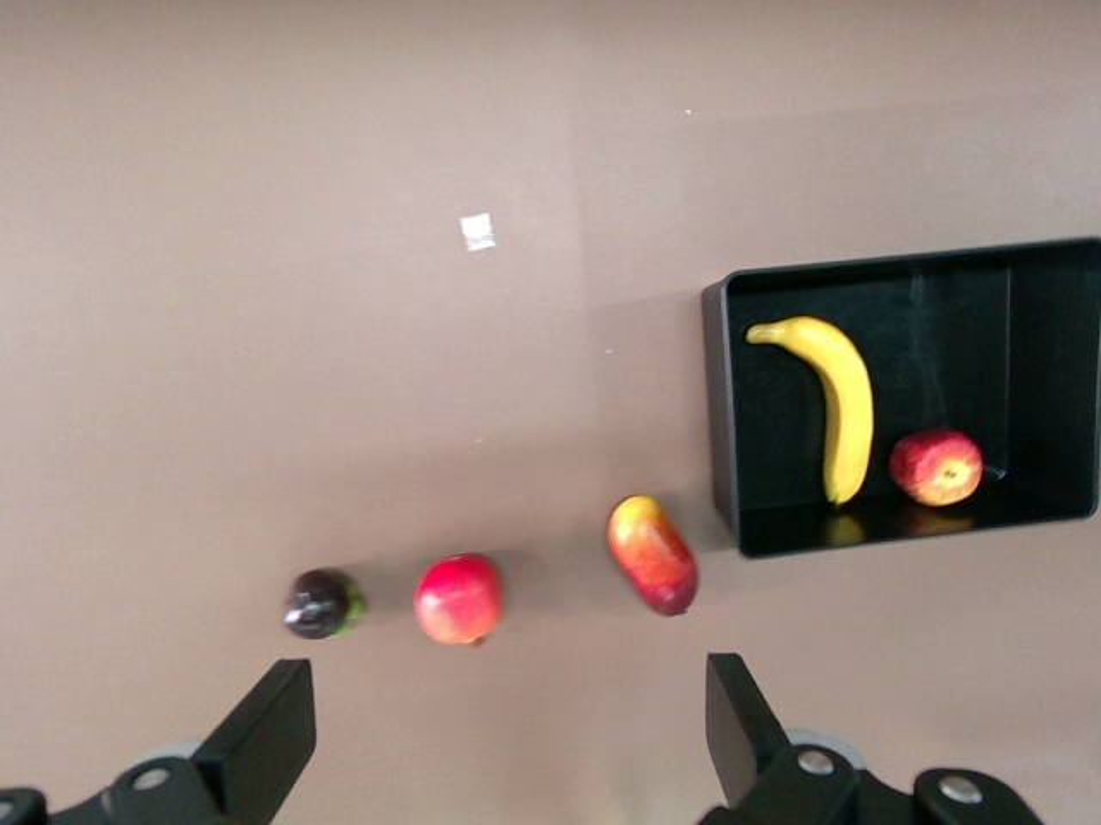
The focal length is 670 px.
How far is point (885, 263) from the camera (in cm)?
55.8
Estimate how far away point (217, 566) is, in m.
0.644
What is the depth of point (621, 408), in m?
0.636
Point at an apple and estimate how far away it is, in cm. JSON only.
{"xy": [934, 463], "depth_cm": 60.4}
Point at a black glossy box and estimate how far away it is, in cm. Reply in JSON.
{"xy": [976, 342], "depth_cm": 63.9}
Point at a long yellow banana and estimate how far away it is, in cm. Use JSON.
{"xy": [812, 339], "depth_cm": 59.1}
